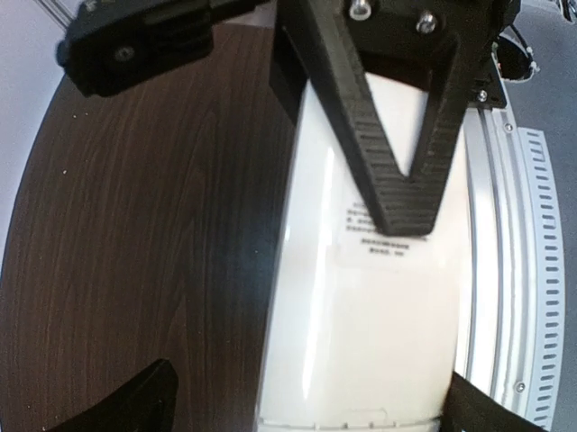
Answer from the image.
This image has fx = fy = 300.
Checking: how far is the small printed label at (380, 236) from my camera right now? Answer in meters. 0.074 meters
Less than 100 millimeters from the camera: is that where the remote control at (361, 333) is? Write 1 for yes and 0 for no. 1
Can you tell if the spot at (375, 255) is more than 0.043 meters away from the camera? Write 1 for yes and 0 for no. 1
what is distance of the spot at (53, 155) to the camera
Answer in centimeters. 40.2 centimeters
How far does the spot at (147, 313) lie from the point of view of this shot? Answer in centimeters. 29.8 centimeters
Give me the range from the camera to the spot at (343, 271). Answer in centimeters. 7.2 centimeters
